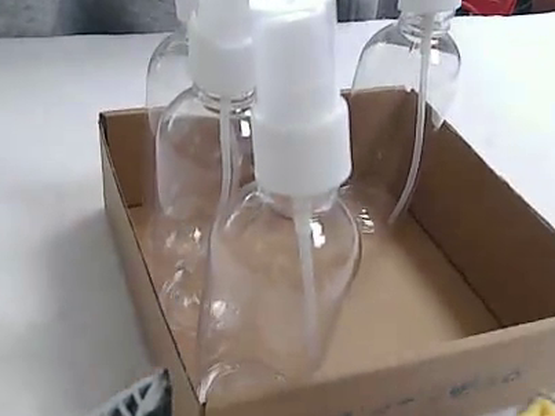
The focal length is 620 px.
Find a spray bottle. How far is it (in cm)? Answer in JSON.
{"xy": [413, 55], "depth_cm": 25.3}
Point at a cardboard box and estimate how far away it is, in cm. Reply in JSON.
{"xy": [481, 312], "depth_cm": 27.3}
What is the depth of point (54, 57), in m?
0.404
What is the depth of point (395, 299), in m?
0.274
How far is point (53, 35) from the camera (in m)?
0.439
